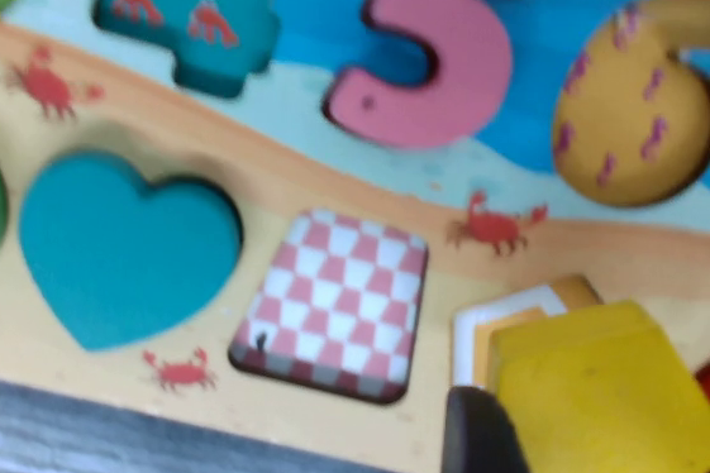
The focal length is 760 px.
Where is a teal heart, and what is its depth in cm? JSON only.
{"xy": [129, 256], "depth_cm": 10.2}
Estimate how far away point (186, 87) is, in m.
0.102
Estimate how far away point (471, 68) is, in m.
0.096
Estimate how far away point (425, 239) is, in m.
0.107
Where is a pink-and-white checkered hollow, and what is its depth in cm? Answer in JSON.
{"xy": [328, 324], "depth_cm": 11.4}
